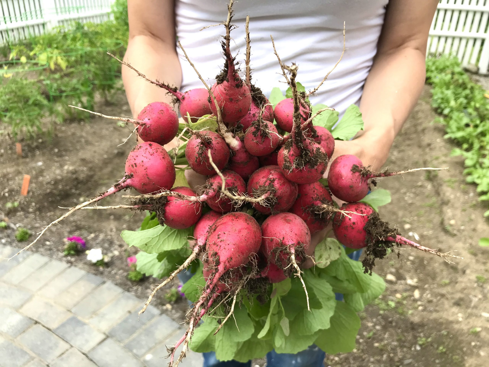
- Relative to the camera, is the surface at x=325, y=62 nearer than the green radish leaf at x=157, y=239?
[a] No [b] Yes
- a
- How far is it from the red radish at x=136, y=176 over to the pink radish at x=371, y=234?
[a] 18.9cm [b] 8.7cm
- a
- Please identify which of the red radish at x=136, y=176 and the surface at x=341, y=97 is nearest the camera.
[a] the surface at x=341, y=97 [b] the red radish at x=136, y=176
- b
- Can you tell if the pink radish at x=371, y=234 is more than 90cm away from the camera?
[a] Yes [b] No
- b
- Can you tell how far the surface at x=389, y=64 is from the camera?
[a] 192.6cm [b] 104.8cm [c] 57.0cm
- c
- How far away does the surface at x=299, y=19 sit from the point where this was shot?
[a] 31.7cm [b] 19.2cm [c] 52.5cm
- c
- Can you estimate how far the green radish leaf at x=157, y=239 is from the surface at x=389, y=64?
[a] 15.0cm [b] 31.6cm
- b
